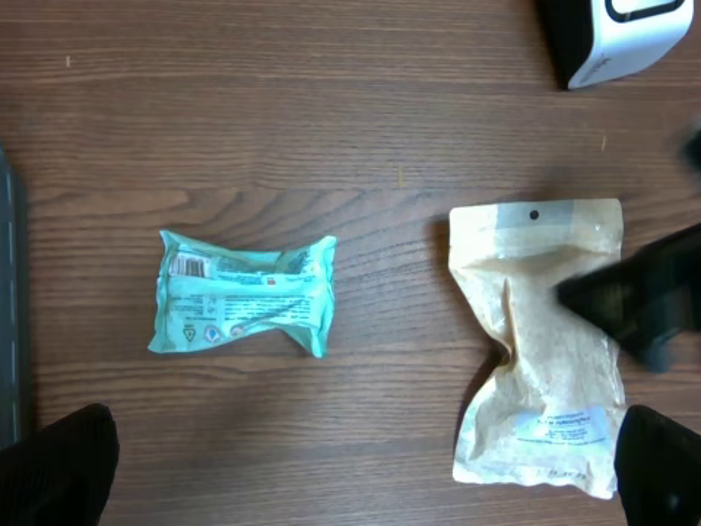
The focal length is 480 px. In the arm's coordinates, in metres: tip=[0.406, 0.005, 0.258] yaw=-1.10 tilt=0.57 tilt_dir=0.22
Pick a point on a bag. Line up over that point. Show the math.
Bag: pixel (544, 414)
Spot straight below the gripper: (303, 345)
Gap right in the picture ~ 0.178 m
Gap up in the picture ~ -0.049 m
Picture right, in the arm's axes = (cos(yaw), sin(yaw)) = (cos(-1.10), sin(-1.10)) = (0.454, -0.891)
Picture up, in the arm's axes = (-sin(yaw), cos(yaw)) = (0.891, 0.454)
Move = gap right * picture right + gap up * picture up = 0.178 * (0.454, -0.891) + (-0.049) * (0.891, 0.454) = (0.037, -0.181) m
Goal = tip + move = (0.406, 0.005) + (0.037, -0.181) = (0.443, -0.176) m
Distance to move = sqrt(0.037**2 + (-0.181)**2) = 0.185 m
Lined up before the move (within 0.02 m)? 0.185 >= 0.02, so no
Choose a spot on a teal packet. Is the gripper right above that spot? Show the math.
Teal packet: pixel (232, 294)
Spot straight below the gripper: (303, 345)
Gap right in the picture ~ -0.048 m
Gap up in the picture ~ 0.035 m
Picture right, in the arm's axes = (cos(yaw), sin(yaw)) = (cos(-1.10), sin(-1.10)) = (0.454, -0.891)
Picture up, in the arm's axes = (-sin(yaw), cos(yaw)) = (0.891, 0.454)
Move = gap right * picture right + gap up * picture up = -0.048 * (0.454, -0.891) + 0.035 * (0.891, 0.454) = (0.009, 0.059) m
Goal = tip + move = (0.406, 0.005) + (0.009, 0.059) = (0.415, 0.064) m
Distance to move = sqrt(0.009**2 + 0.059**2) = 0.060 m
Lined up (within 0.02 m)? 0.060 >= 0.02, so no
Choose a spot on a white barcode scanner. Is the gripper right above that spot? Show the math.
White barcode scanner: pixel (612, 35)
Spot straight below the gripper: (303, 345)
Gap right in the picture ~ 0.219 m
Gap up in the picture ~ 0.230 m
Picture right, in the arm's axes = (cos(yaw), sin(yaw)) = (cos(-1.10), sin(-1.10)) = (0.454, -0.891)
Picture up, in the arm's axes = (-sin(yaw), cos(yaw)) = (0.891, 0.454)
Move = gap right * picture right + gap up * picture up = 0.219 * (0.454, -0.891) + 0.230 * (0.891, 0.454) = (0.304, -0.091) m
Goal = tip + move = (0.406, 0.005) + (0.304, -0.091) = (0.710, -0.086) m
Distance to move = sqrt(0.304**2 + (-0.091)**2) = 0.317 m
Lined up (within 0.02 m)? 0.317 >= 0.02, so no
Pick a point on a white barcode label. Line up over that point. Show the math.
White barcode label: pixel (187, 265)
Spot straight below the gripper: (303, 345)
Gap right in the picture ~ -0.079 m
Gap up in the picture ~ 0.054 m
Picture right, in the arm's axes = (cos(yaw), sin(yaw)) = (cos(-1.10), sin(-1.10)) = (0.454, -0.891)
Picture up, in the arm's axes = (-sin(yaw), cos(yaw)) = (0.891, 0.454)
Move = gap right * picture right + gap up * picture up = -0.079 * (0.454, -0.891) + 0.054 * (0.891, 0.454) = (0.012, 0.095) m
Goal = tip + move = (0.406, 0.005) + (0.012, 0.095) = (0.418, 0.100) m
Distance to move = sqrt(0.012**2 + 0.095**2) = 0.096 m
Lined up before the move (within 0.02 m)? 0.096 >= 0.02, so no
